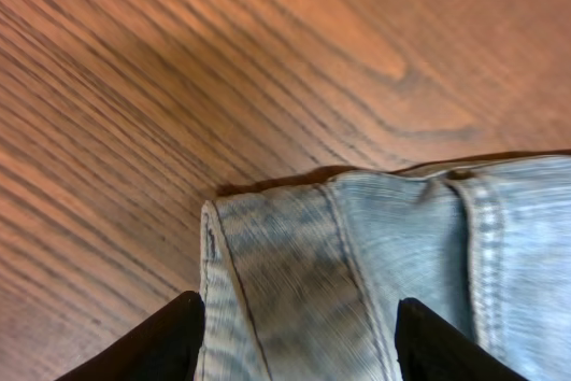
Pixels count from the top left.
The fingertips would come level with the pale blue cloth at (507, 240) after a forward move of 6.1cm.
With respect to the gripper tips, the lateral displacement of the pale blue cloth is 9.3cm to the right.
